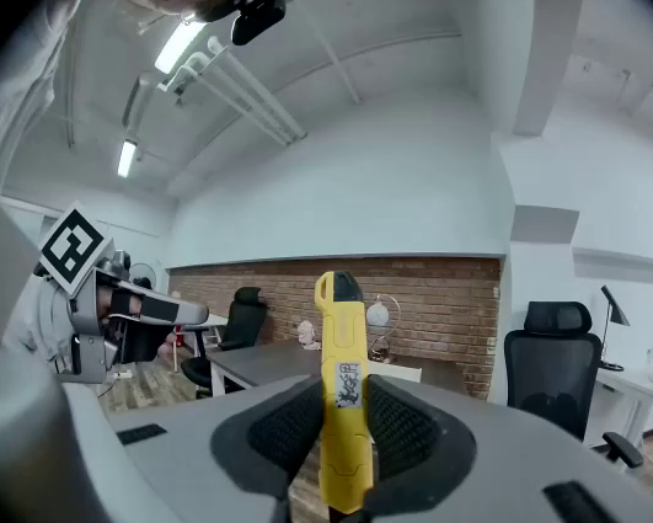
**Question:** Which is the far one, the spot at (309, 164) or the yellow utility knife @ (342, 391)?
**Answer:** the spot at (309, 164)

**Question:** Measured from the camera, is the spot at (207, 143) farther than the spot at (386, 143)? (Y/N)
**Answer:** Y

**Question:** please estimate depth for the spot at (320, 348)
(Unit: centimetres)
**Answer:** ~114 cm

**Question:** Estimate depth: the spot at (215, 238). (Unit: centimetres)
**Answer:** ~237 cm

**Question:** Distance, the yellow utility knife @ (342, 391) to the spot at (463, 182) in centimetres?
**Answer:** ~137 cm

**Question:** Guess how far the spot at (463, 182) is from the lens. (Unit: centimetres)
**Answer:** ~98 cm

